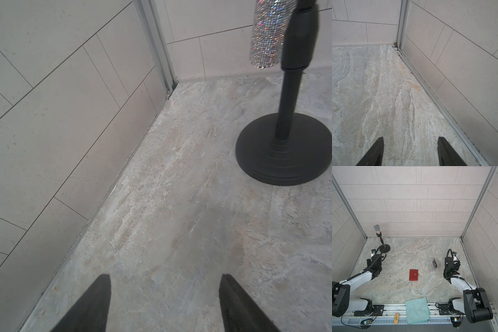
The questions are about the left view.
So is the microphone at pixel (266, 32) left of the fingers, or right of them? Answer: right
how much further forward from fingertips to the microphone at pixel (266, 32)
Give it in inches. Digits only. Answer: 6.8
